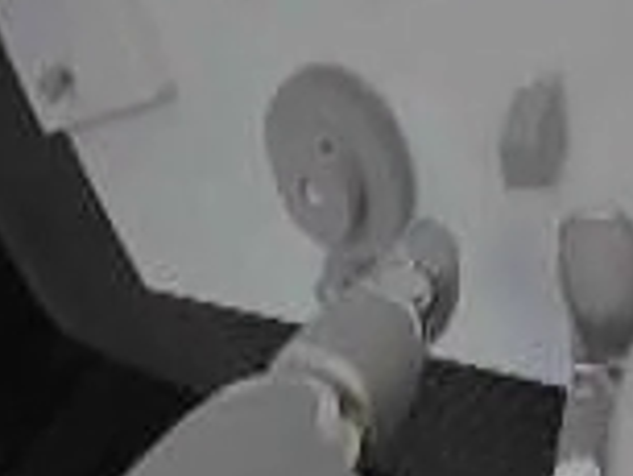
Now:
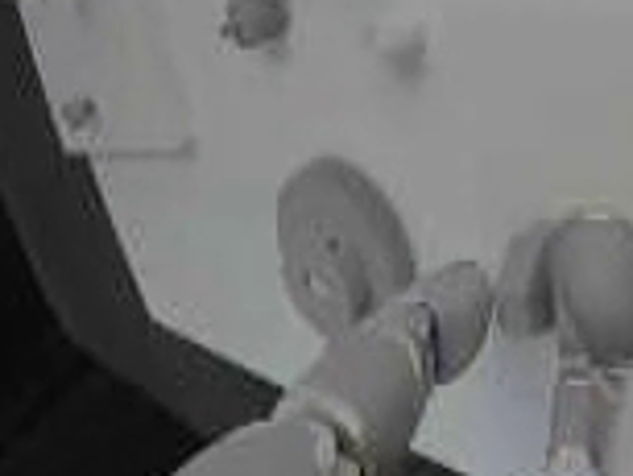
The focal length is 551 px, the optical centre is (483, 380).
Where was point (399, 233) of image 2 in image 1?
[391, 125]
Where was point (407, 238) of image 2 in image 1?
[400, 129]
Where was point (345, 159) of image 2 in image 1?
[330, 62]
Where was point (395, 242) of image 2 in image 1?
[388, 133]
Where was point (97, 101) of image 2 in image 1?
[71, 68]
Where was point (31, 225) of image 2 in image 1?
[15, 226]
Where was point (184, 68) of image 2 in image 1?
[158, 10]
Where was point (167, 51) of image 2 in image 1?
out of view
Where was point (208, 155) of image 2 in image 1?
[190, 94]
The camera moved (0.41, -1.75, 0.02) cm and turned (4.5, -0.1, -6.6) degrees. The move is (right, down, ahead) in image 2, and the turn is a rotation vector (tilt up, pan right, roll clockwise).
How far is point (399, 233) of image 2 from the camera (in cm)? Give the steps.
In image 1: (391, 125)
Lens distortion: too large to triangulate
Estimated depth ≈ 17.0 cm
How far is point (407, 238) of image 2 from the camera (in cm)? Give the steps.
In image 1: (400, 129)
Lens distortion: too large to triangulate
Estimated depth ≈ 17.2 cm
